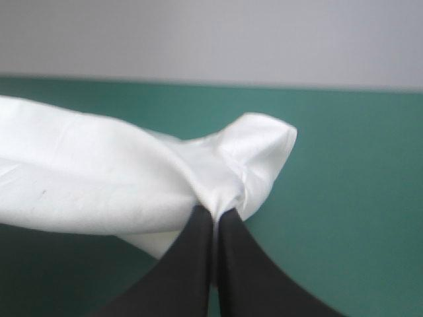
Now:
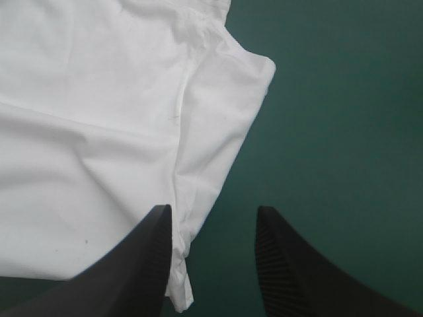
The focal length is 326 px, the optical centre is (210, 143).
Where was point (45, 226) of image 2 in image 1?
out of view
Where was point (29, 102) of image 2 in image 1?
out of view
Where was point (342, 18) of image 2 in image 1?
out of view
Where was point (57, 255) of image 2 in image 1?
out of view
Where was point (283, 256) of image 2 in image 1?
on the gripper
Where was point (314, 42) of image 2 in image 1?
out of view
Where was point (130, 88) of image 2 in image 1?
out of view
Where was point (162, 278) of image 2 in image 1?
on the gripper
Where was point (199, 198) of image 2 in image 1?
out of view
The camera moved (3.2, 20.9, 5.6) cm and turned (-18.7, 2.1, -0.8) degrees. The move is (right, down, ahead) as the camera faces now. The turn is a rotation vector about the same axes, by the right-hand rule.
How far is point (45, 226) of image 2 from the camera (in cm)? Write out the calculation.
Same point in image 1: out of view, so can't triangulate
Depth ~ 31.1 cm
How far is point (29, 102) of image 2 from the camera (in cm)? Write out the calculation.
Same point in image 1: out of view, so can't triangulate
Depth ~ 32.4 cm
